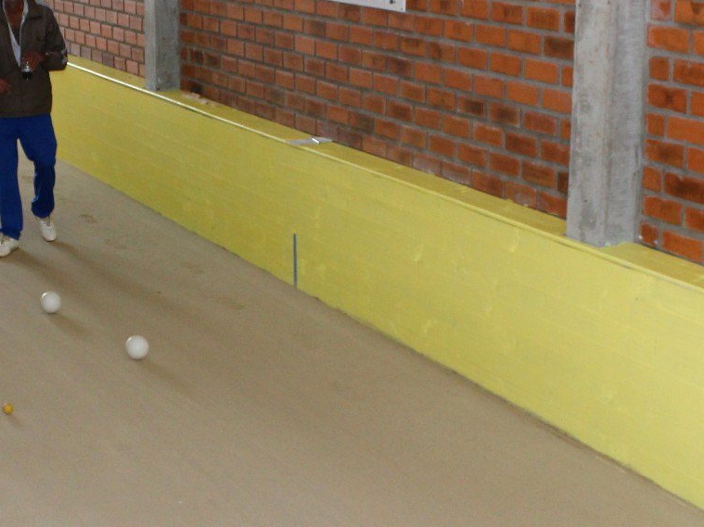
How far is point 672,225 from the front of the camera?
5675mm

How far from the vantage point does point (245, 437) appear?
590 centimetres

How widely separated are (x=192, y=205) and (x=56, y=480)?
397 cm

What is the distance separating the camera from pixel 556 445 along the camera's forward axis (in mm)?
5861

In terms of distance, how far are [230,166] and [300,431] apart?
303 centimetres

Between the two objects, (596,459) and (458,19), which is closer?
(596,459)

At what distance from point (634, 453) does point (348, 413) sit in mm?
1219

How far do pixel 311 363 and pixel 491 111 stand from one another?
144cm

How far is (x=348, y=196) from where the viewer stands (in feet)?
24.2

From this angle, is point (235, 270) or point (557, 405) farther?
point (235, 270)

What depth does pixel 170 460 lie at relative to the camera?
5655 millimetres

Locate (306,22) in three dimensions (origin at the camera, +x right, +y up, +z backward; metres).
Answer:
(-0.26, 1.37, -8.07)

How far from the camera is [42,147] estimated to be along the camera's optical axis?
871cm

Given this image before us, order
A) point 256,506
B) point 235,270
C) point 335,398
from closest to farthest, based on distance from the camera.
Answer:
point 256,506, point 335,398, point 235,270

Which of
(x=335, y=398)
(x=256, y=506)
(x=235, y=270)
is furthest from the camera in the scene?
(x=235, y=270)

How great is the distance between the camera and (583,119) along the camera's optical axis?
5796 mm

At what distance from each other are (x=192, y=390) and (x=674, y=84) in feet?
8.07

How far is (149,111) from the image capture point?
32.1ft

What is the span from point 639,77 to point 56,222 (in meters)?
4.95

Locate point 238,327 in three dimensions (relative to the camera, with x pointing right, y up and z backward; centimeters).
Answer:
(-59, -33, -732)

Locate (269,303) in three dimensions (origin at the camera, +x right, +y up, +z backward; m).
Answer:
(-0.45, -0.22, -7.72)

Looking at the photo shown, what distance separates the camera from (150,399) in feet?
20.7

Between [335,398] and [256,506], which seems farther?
[335,398]
